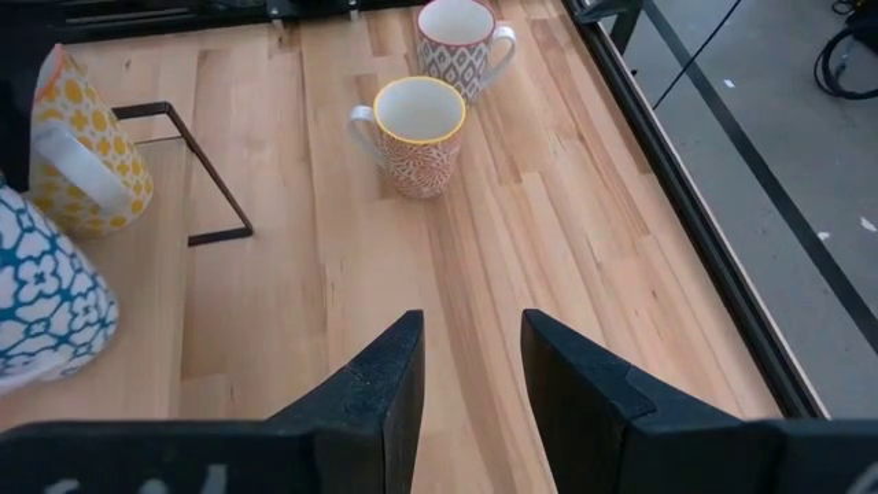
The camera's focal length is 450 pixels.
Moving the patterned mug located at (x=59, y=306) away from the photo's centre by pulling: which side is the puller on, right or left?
Left.
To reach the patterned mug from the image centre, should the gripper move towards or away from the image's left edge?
Towards.
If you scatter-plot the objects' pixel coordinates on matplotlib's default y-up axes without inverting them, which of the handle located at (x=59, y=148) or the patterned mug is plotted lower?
The handle.
